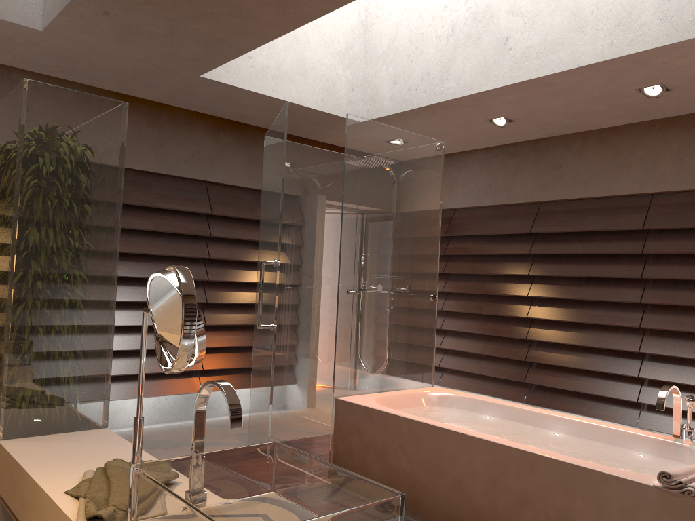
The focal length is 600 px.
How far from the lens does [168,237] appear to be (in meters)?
4.97

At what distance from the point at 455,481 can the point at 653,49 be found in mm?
2465

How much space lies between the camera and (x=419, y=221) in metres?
4.05

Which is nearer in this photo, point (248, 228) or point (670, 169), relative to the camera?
point (670, 169)

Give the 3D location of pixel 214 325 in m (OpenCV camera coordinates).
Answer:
(-1.16, 0.57, 5.26)

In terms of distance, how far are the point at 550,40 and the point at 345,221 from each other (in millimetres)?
1659

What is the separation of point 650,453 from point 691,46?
2091 mm

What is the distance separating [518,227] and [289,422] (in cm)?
270

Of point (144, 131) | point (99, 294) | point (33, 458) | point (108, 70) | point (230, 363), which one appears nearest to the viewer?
point (33, 458)

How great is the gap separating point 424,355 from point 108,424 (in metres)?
2.58

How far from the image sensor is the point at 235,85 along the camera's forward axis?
13.6ft

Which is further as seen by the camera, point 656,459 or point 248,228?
point 248,228

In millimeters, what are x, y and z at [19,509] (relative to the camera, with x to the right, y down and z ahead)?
(-937, 713, 1719)

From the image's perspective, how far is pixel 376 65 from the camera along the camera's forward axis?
4.83 m

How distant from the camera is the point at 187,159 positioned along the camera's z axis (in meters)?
5.07

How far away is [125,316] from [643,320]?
3996mm

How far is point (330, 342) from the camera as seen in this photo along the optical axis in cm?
469

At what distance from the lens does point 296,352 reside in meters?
4.48

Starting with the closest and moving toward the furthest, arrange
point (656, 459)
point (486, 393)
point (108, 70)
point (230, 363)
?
point (656, 459)
point (108, 70)
point (230, 363)
point (486, 393)

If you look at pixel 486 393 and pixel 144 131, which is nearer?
pixel 144 131

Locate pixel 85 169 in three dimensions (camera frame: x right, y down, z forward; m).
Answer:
(-0.93, -0.32, 2.14)

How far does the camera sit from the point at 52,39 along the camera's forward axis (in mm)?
3470

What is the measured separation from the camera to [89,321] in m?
2.15
